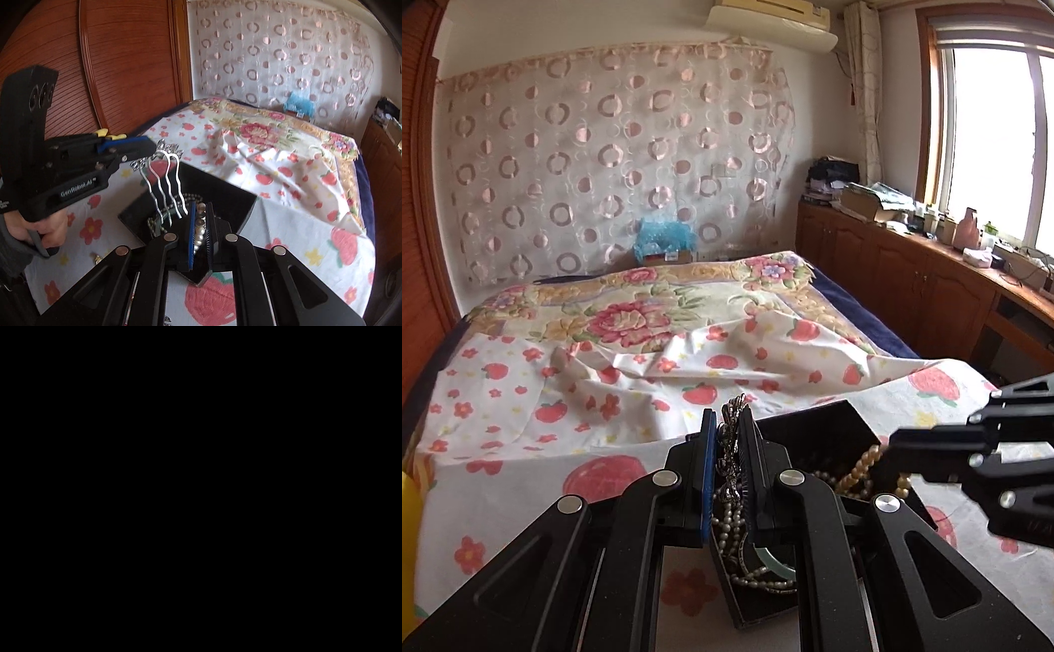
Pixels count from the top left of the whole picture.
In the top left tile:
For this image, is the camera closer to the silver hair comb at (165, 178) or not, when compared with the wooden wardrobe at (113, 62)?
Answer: yes
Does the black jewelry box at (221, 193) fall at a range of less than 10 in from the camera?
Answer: yes
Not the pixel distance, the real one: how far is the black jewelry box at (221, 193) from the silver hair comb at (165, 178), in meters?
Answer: approximately 0.080 m
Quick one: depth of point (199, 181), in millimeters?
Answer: approximately 227 mm
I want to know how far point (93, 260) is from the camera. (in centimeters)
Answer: approximately 16.7 cm
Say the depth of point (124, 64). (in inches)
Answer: approximately 27.3 in
